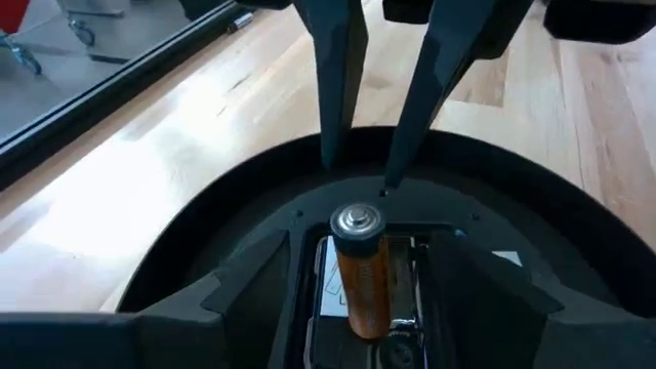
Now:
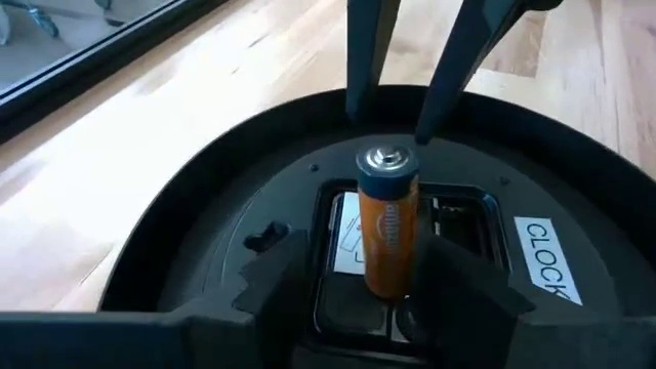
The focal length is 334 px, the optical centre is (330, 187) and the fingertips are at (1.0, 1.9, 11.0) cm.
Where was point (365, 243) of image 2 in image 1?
[348, 292]
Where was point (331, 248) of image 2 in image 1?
[317, 292]
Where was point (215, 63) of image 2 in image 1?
[201, 105]
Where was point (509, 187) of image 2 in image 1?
[480, 222]
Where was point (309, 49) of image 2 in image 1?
[290, 89]
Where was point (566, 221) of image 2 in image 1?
[531, 254]
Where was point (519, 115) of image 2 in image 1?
[486, 150]
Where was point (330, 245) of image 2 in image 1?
[316, 288]
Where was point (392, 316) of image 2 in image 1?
[376, 354]
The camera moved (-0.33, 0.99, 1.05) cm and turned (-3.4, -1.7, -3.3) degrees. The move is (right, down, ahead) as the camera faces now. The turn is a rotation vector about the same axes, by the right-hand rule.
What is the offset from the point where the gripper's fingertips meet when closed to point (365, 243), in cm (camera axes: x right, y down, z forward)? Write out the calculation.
Same point in image 1: (348, 292)
Lens distortion: small
Corrected for the turn = (348, 292) rotated by (3.4, 1.7, 3.3) degrees = (352, 272)
Disparity in y = 272 - 243 = 29 px
Pixels from centre = 272 - 187 = 85 px
Depth = (focal length * move down - pixels from centre * move ahead) / disparity = (334 * 0.99 - 85 * 1.05) / 29 = (330.66 - 89.25) / 29 = 241.41 / 29 = 8.3 cm
Right of the camera = (x - centre x) * depth / focal length = (365 - 330) * 8.3 / 334 = 0.9 cm
Down from the camera = (y - centre y) * depth / focal length = (243 - 187) * 8.3 / 334 = 1.4 cm
Offset = (right, down, depth) - fingertips = (0.9, 1.4, 8.3) - (1.0, 1.9, 11.0) = (-0.1, -0.5, -2.7) cm
Would the fingertips close on that exact spot? maybe
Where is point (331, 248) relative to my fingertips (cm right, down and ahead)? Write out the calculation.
Same point in image 1: (317, 292)
Lens distortion: small
Corrected for the turn = (317, 292) rotated by (3.4, 1.7, 3.3) degrees = (322, 270)
Disparity in y = 270 - 248 = 22 px
Pixels from centre = 270 - 187 = 83 px
Depth = (focal length * move down - pixels from centre * move ahead) / disparity = (334 * 0.99 - 83 * 1.05) / 22 = (330.66 - 87.15) / 22 = 243.51 / 22 = 11.1 cm
Right of the camera = (x - centre x) * depth / focal length = (331 - 330) * 11.1 / 334 = 0.0 cm
Down from the camera = (y - centre y) * depth / focal length = (248 - 187) * 11.1 / 334 = 2.0 cm
Offset = (right, down, depth) - fingertips = (0.0, 2.0, 11.1) - (1.0, 1.9, 11.0) = (-1.0, 0.1, 0.1) cm
Would the fingertips close on that exact spot? yes
